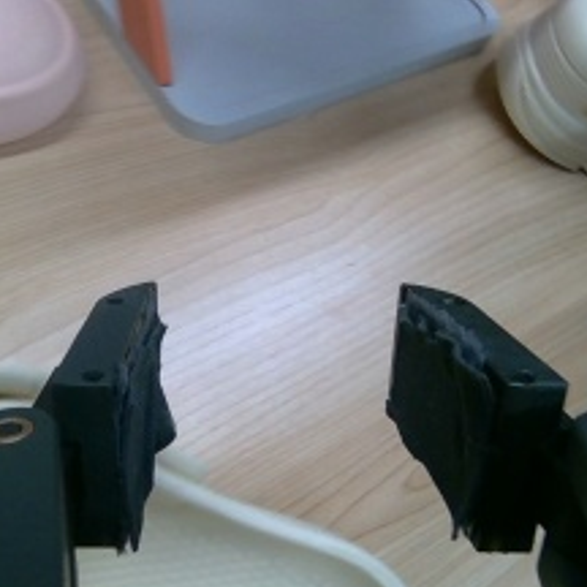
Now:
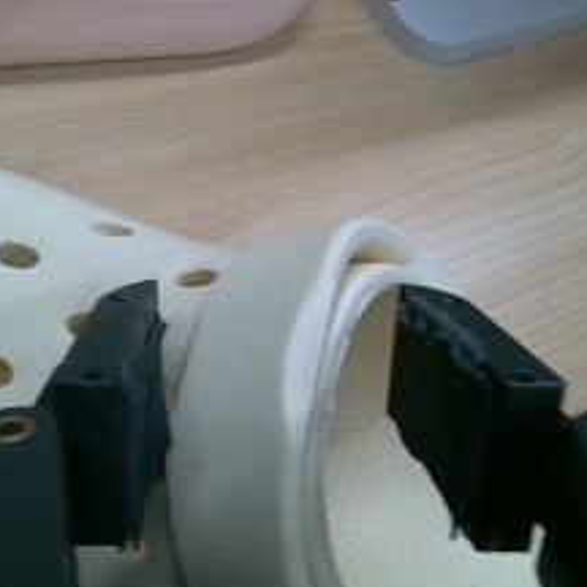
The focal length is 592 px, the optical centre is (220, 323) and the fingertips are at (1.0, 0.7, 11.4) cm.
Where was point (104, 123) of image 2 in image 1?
out of view
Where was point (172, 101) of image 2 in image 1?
out of view
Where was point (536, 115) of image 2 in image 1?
[303, 183]
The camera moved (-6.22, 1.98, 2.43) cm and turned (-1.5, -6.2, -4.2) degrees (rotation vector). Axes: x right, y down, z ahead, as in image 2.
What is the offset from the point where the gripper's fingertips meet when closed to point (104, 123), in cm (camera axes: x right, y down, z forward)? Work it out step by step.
Match in image 1: out of view, so can't triangulate
Depth by eye ≈ 21.9 cm
Right of the camera = (x - centre x) × depth / focal length = (104 - 220) × 21.9 / 592 = -4.3 cm
Down from the camera = (y - centre y) × depth / focal length = (123 - 323) × 21.9 / 592 = -7.4 cm
Offset = (right, down, depth) - fingertips = (-4.3, -7.4, 21.9) - (1.0, 0.7, 11.4) = (-5.3, -8.1, 10.5) cm
If I closed now, would that point be between the fingertips? no
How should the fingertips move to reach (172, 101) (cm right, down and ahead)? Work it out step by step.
Match in image 1: out of view, so can't triangulate
Depth by eye ≈ 22.9 cm
Right of the camera = (x - centre x) × depth / focal length = (172 - 220) × 22.9 / 592 = -1.9 cm
Down from the camera = (y - centre y) × depth / focal length = (101 - 323) × 22.9 / 592 = -8.6 cm
Offset = (right, down, depth) - fingertips = (-1.9, -8.6, 22.9) - (1.0, 0.7, 11.4) = (-2.9, -9.3, 11.5) cm
If I closed now, would that point be between the fingertips? no
